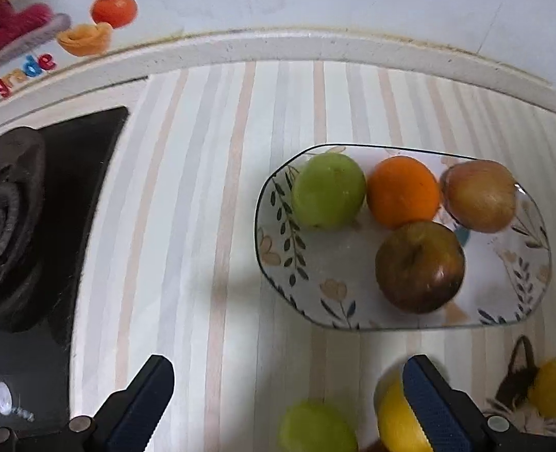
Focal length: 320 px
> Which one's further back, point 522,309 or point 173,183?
Point 173,183.
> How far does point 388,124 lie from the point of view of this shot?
30.7 cm.
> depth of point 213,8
29.2 cm.
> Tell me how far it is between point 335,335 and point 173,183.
20.1 cm.
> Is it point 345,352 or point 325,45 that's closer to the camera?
Point 345,352.
